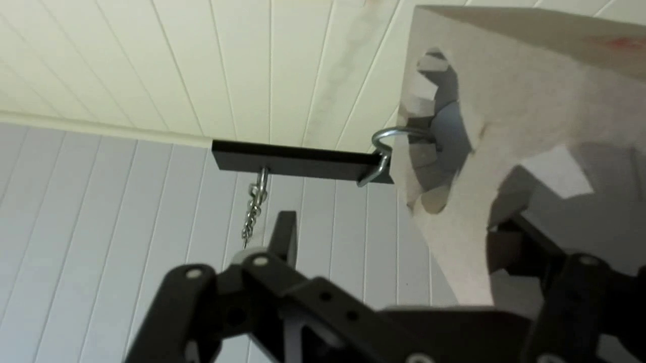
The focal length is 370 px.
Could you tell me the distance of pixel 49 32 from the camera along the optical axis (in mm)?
591

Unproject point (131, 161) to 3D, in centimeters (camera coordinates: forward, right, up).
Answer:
(88.8, -46.3, 5.3)

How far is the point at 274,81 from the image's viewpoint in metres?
0.67

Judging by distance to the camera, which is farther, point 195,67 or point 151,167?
point 151,167

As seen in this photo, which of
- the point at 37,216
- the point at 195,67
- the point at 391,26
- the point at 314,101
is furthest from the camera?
the point at 37,216

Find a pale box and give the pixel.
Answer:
(525, 101)

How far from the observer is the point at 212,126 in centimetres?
85.9

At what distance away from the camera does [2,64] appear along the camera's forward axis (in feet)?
2.24

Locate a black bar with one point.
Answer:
(303, 162)

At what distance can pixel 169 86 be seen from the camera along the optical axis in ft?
2.33

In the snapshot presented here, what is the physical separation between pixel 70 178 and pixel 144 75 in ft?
1.19

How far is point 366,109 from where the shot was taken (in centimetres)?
73.5

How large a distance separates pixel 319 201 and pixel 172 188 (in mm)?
354

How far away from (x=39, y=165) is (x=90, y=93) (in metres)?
0.25

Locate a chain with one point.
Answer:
(250, 217)

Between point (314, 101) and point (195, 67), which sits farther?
point (314, 101)

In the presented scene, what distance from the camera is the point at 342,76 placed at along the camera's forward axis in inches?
25.12

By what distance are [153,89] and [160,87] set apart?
0.02 m

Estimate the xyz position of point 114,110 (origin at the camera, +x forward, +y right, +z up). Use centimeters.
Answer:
(82.0, -46.7, 16.0)

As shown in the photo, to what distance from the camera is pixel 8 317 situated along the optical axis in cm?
75.5

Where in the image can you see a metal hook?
(396, 131)
